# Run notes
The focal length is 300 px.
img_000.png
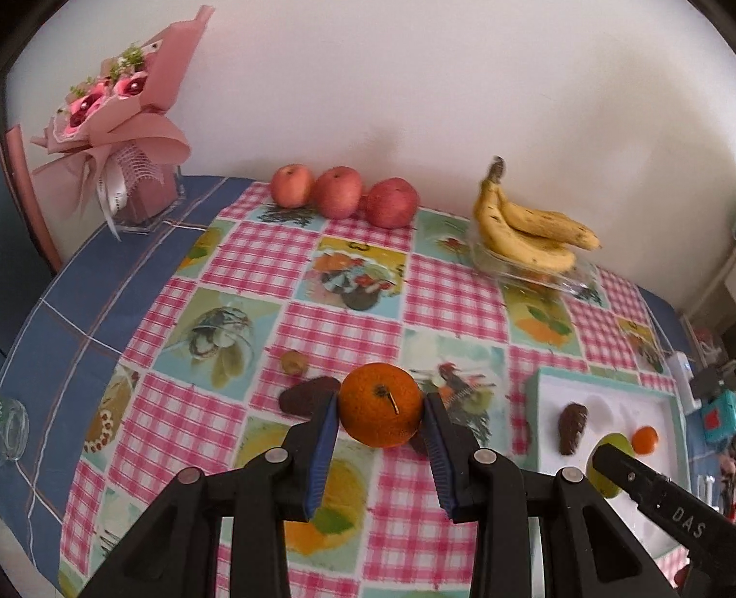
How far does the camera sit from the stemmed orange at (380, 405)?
Approx. 4.0 inches.
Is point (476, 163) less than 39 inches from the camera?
Yes.
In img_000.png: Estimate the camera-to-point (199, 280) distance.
Approx. 12.7 inches.
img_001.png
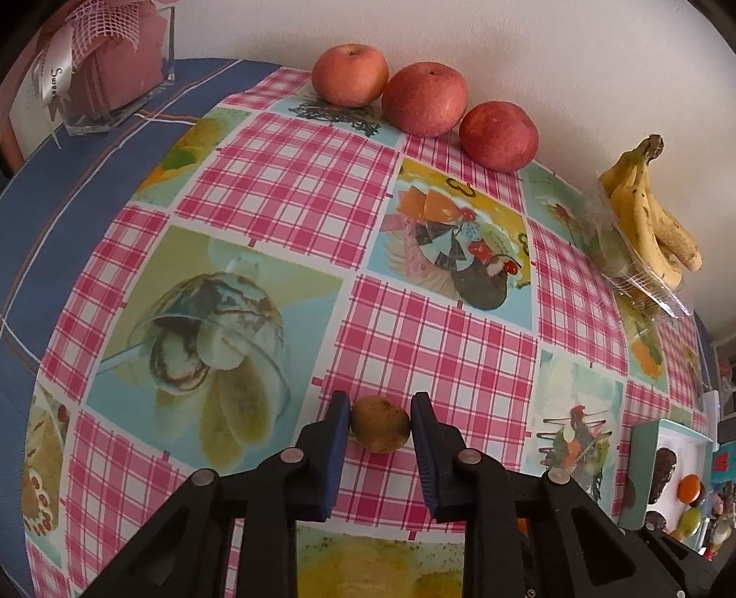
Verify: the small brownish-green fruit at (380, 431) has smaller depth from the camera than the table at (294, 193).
Yes.
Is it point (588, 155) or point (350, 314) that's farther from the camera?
Point (588, 155).
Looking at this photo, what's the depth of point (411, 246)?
Approx. 7.0 inches.
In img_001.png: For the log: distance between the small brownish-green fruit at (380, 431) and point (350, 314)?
Approx. 2.4 inches.
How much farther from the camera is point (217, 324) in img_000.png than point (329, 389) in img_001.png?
6.0 inches.
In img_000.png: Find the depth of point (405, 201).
Approx. 15.5 inches.
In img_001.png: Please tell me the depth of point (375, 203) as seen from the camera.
Approx. 7.3 inches.
